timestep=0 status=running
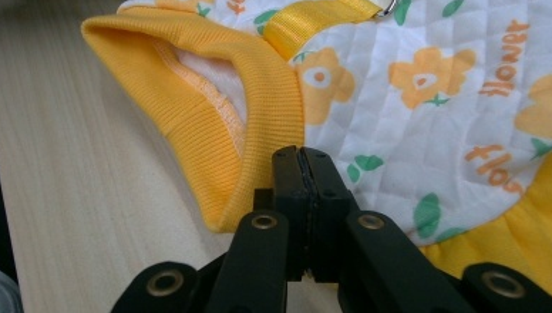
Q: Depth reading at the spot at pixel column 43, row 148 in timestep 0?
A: 15.4 cm
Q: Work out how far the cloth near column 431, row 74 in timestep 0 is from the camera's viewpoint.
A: 12.8 cm
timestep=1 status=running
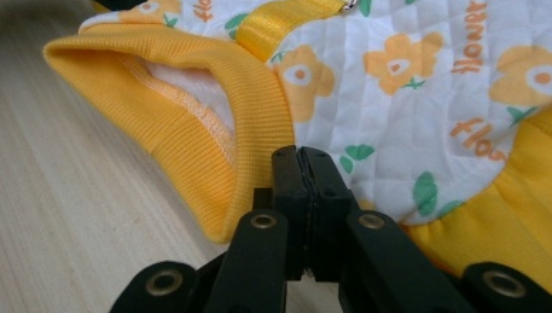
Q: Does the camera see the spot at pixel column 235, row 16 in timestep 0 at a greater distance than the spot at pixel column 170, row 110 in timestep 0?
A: yes
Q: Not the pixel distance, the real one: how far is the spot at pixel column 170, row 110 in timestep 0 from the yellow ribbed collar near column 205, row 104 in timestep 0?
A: 1.2 cm
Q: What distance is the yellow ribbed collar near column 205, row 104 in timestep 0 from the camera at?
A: 10.3 cm
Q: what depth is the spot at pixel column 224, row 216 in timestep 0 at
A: 9.4 cm
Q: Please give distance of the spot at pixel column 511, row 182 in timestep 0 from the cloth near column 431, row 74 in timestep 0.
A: 5.1 cm
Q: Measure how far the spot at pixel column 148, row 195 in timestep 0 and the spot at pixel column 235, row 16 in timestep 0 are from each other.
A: 8.5 cm
